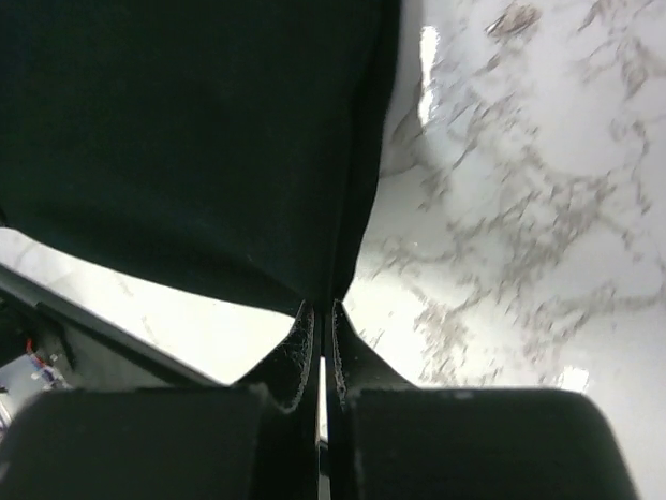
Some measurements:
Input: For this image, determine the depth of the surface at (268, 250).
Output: around 17.6 centimeters
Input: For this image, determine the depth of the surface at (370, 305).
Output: around 19.2 centimeters
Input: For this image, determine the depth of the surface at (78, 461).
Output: around 3.1 centimeters
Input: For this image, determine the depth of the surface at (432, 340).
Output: around 18.2 centimeters
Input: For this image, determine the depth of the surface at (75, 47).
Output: around 19.1 centimeters
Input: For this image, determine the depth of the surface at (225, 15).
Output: around 15.1 centimeters
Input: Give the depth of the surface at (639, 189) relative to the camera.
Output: around 11.9 centimeters
